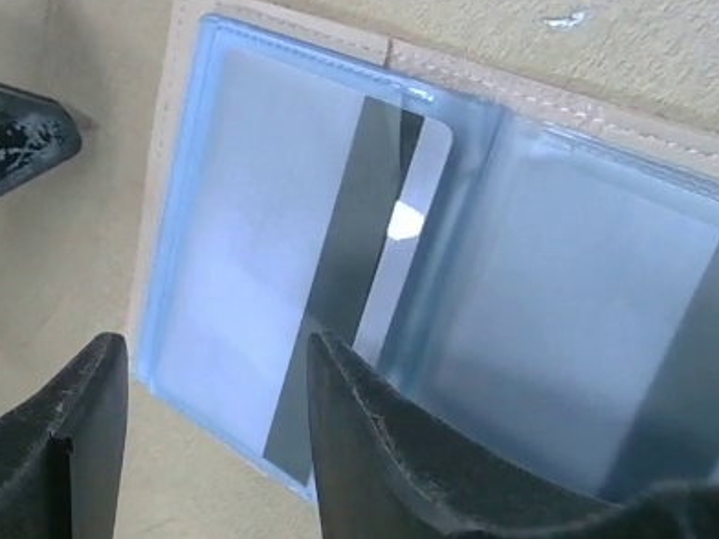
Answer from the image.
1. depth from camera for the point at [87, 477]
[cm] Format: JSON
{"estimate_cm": 9.6}
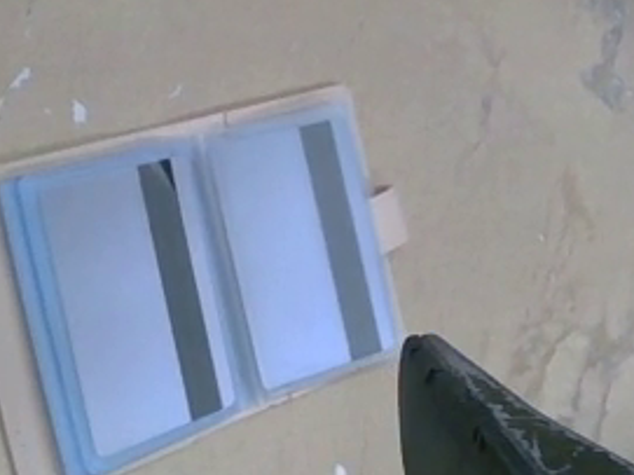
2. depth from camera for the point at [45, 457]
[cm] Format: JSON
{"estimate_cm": 30.6}
